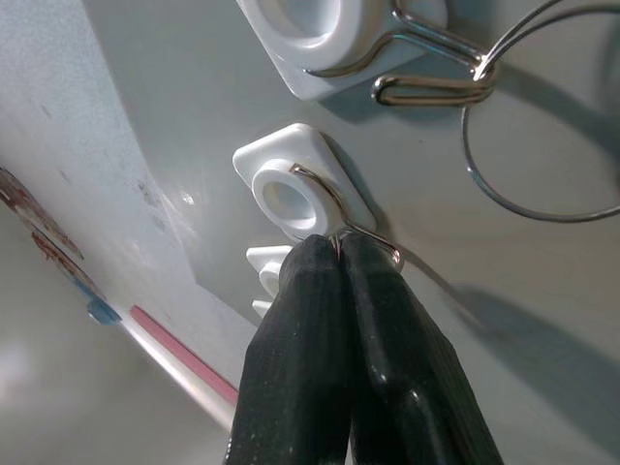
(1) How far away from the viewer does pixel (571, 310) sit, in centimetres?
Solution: Approx. 9.4 centimetres
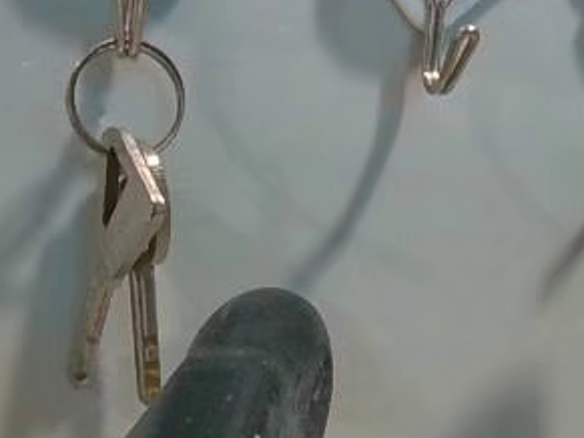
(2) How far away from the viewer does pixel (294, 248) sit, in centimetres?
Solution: Approx. 18.6 centimetres
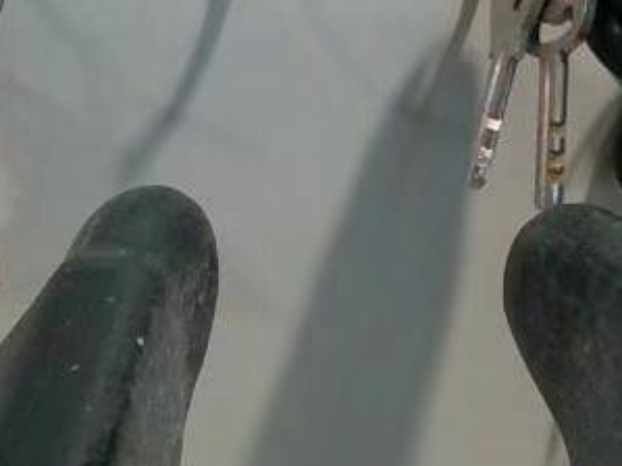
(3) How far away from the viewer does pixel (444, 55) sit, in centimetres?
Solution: Approx. 20.8 centimetres
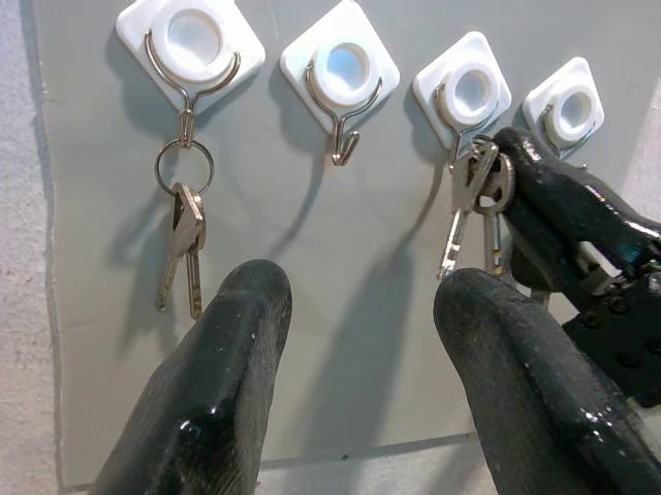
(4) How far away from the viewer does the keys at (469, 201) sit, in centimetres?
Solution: Approx. 18.3 centimetres
